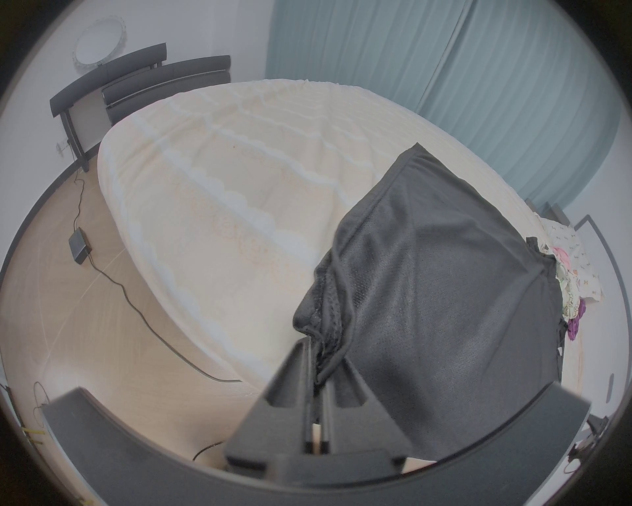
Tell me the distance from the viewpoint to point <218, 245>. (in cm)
It's 10.4 cm away.
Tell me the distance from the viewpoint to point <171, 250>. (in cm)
It's 9.8 cm away.
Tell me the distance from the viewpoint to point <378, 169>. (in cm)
It's 19.9 cm away.
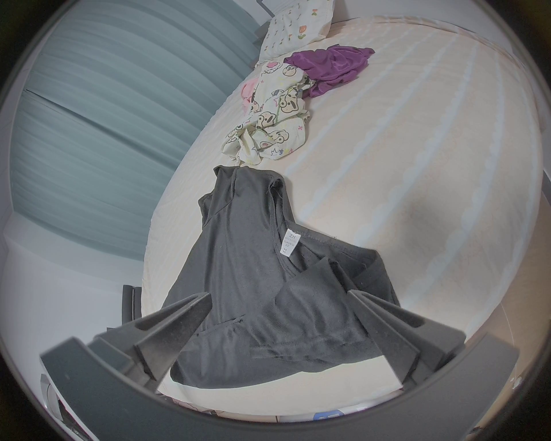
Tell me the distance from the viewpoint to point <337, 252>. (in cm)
It's 15.3 cm away.
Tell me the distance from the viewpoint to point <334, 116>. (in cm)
It's 21.9 cm away.
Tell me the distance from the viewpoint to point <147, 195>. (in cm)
It's 135.3 cm away.
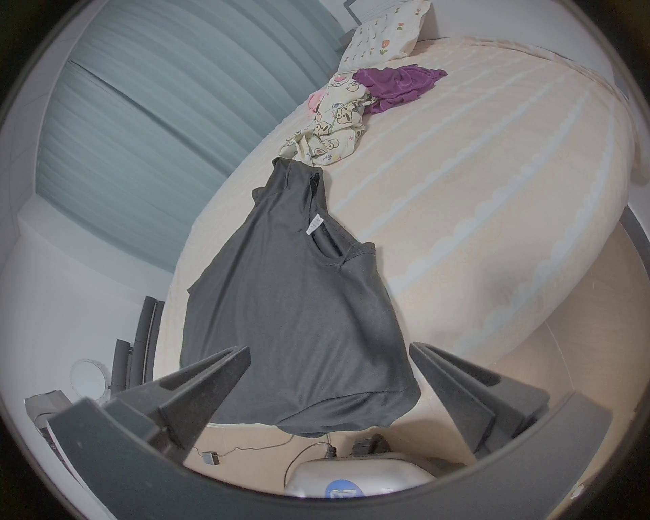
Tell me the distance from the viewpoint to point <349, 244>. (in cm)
It's 20.0 cm away.
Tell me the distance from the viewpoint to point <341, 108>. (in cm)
It's 26.9 cm away.
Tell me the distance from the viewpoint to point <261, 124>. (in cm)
It's 119.1 cm away.
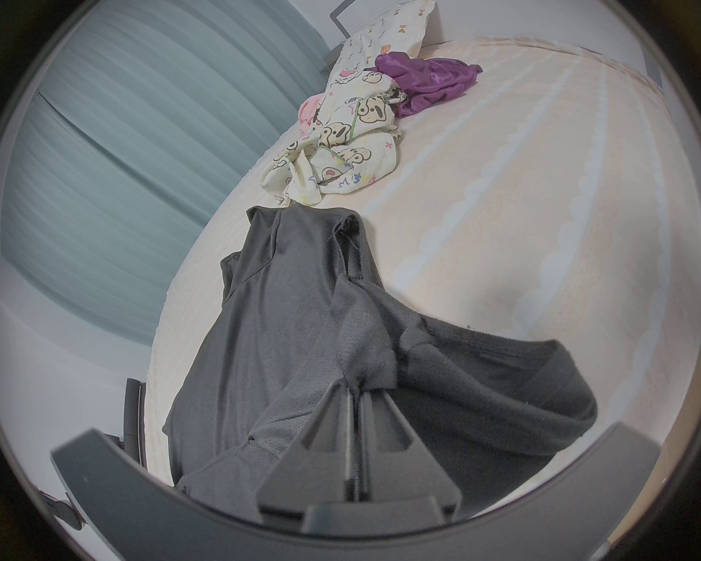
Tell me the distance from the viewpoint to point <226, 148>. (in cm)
It's 98.4 cm away.
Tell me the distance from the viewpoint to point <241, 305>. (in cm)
It's 22.2 cm away.
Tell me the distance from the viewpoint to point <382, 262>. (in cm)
It's 14.5 cm away.
